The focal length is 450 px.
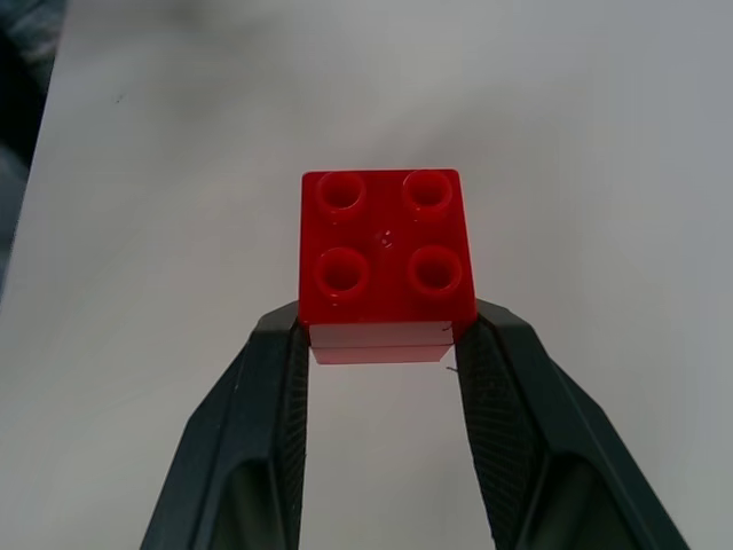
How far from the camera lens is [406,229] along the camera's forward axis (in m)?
0.086

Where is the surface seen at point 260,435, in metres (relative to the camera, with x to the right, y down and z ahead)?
(-0.013, 0.022, 0.061)

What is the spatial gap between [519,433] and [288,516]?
36mm

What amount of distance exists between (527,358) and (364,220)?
38mm

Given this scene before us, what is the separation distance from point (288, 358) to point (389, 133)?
152mm

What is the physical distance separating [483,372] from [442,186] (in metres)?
0.035

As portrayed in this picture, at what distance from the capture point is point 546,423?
60 mm

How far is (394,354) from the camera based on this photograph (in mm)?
103

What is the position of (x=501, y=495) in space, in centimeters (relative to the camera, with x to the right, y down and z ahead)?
(2.2, 3.5, 7.0)

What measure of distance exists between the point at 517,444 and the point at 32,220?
205mm

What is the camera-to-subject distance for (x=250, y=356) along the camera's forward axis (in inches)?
2.78

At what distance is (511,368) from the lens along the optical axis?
6.7 centimetres

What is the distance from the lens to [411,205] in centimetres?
8.5

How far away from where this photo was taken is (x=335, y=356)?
104 millimetres

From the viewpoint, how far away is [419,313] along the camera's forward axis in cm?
8.1

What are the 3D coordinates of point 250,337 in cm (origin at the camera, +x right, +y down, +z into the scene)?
(-1.8, 1.1, 7.5)

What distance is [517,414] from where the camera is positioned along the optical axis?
0.064 meters
